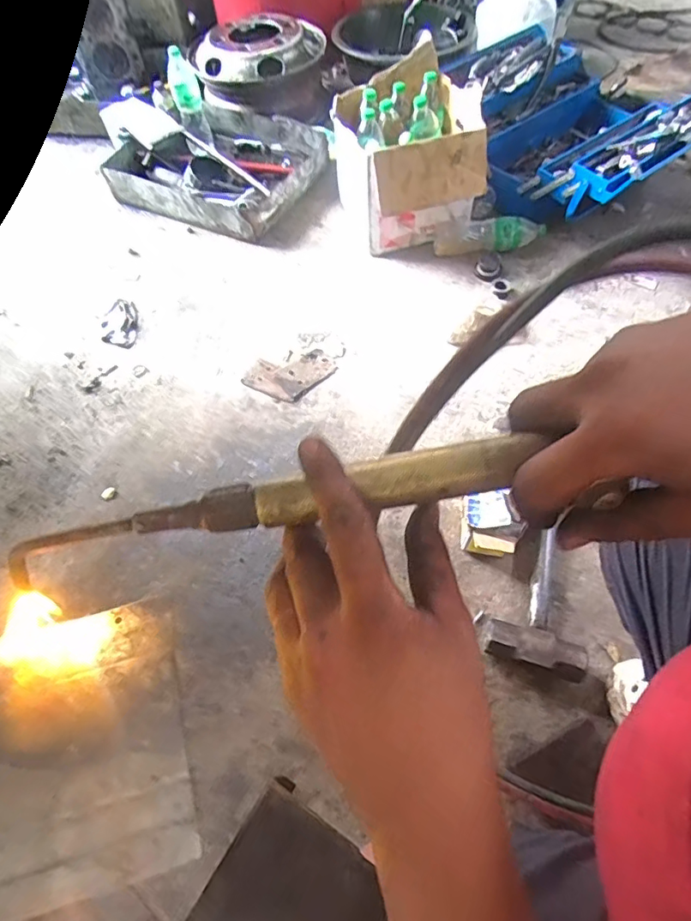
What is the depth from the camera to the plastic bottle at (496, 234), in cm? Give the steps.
Edges: (433, 239), (545, 231)
True span across the view ≈ 27.7 cm
Span in pixels = √((545 - 433)² + (239 - 231)²) = 112 px
Focal length ≈ 510 px
Distance from the camera = focal length · true span / span in pixels = 510 · 27.7 / 112 = 126.1 cm
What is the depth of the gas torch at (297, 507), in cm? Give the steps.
Edges: (11, 573), (618, 483)
True span across the view ≈ 33.0 cm
Span in pixels = √((618 - 11)² + (573 - 483)²) = 614 px
Distance from the camera = focal length · true span / span in pixels = 510 · 33.0 / 614 = 27.4 cm
